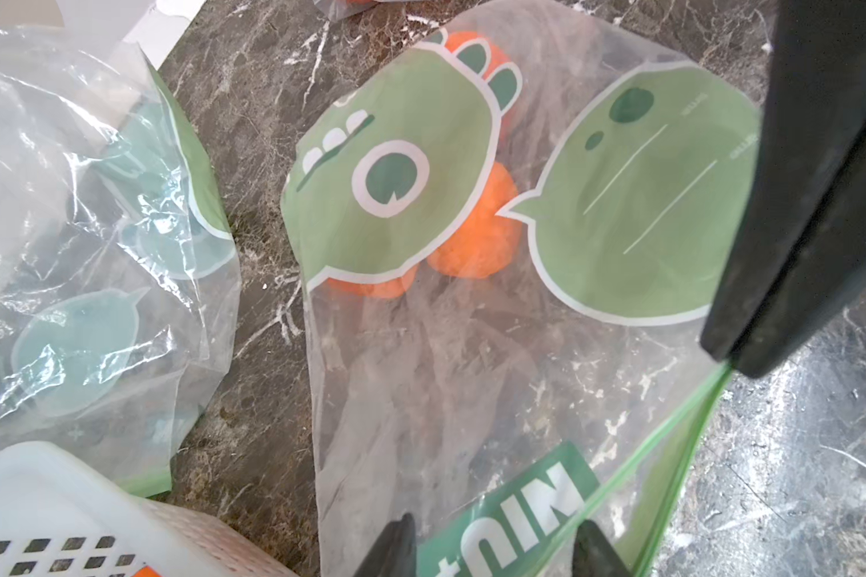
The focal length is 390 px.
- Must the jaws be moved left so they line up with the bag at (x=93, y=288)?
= Yes
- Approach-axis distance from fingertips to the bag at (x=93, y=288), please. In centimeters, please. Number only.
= 17.5
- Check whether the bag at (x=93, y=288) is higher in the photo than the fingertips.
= Yes
